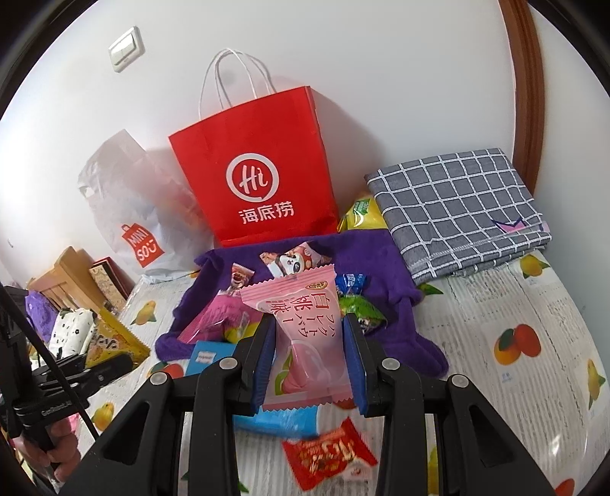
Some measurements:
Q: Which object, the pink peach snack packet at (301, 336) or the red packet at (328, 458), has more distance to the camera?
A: The red packet
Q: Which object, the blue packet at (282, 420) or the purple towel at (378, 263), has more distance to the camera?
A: The purple towel
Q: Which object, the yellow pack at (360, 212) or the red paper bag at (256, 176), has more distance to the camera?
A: The yellow pack
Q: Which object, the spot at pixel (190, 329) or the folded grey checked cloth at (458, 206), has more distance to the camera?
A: The folded grey checked cloth at (458, 206)
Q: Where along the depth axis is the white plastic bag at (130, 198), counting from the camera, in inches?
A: ~12.2 inches
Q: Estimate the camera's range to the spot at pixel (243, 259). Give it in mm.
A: ~420 millimeters
